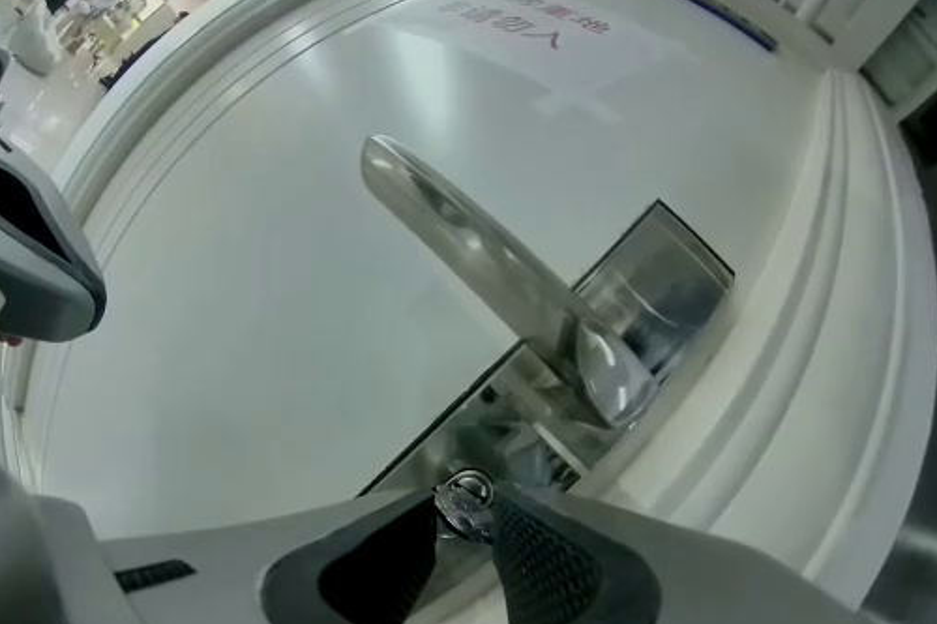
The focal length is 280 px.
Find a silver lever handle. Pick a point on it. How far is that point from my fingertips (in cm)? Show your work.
Where the fingertips would meet: pixel (446, 479), depth ≈ 10.7 cm
Silver lever handle: pixel (533, 302), depth ≈ 7.5 cm
Forward = object depth - fingertip depth = 7.5 - 10.7 = -3.2 cm
Right of the fingertips ≈ 2.6 cm
Down from the fingertips ≈ -6.5 cm
Total distance = √(forward² + right² + down²) = √((-3.2)² + 2.6² + (-6.5)²) = 7.7 cm
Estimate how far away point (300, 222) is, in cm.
16.7
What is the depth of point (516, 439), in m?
0.122
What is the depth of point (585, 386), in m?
0.073
